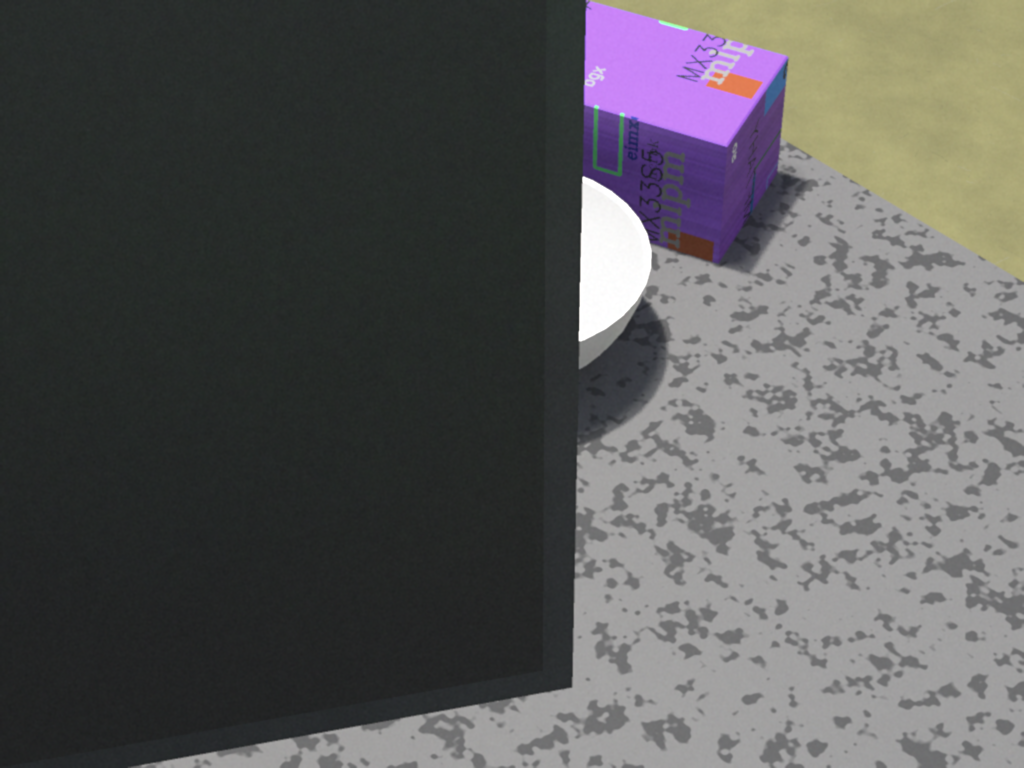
how far away is the spot at pixel (x=355, y=432) from the camera in this shot
Report lengths in meters. 0.566m
Which is farther away in this picture, the spot at pixel (x=627, y=5) or the spot at pixel (x=88, y=259)? The spot at pixel (x=627, y=5)
Estimate the distance between the camera and the spot at pixel (x=173, y=763). Report lengths in meters. 0.824m
Who's farther from the camera here, the spot at pixel (x=402, y=136) or the spot at pixel (x=626, y=218)? The spot at pixel (x=626, y=218)
does the camera sit more than 1.1m from the spot at pixel (x=721, y=28)
Write 1 for yes and 0 for no. 1
what is distance between the spot at pixel (x=173, y=763) and the spot at pixel (x=627, y=5)
Report lengths in meters. 1.608m
